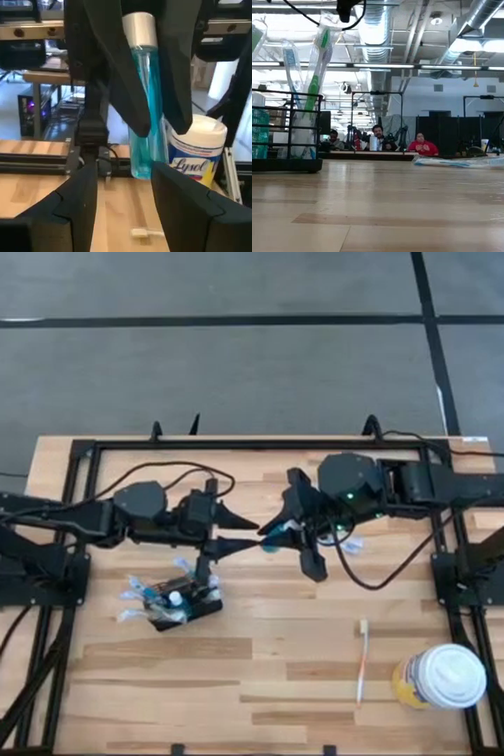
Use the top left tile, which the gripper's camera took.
[request] From this vantage point, how far off is the surface at (169, 210)?
[reply] 8.6 centimetres.
[request] From the camera, how far is the surface at (143, 168)?
[reply] 11.3 centimetres.
[request] Can you measure the surface at (88, 21) to the surface at (65, 99)?
[reply] 311.2 centimetres.
[request] dist the surface at (101, 128) to the surface at (143, 168)?
[reply] 44.6 centimetres.
[request] How much further away from here is the surface at (65, 99) than the surface at (171, 233)?
[reply] 301.8 centimetres.
